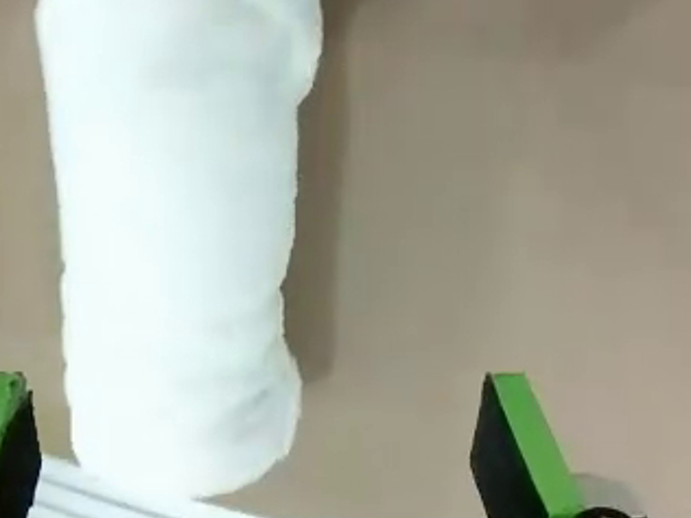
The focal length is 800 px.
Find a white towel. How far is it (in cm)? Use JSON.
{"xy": [178, 20], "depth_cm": 20.8}
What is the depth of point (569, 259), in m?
0.275
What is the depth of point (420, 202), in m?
0.282
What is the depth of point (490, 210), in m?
0.277
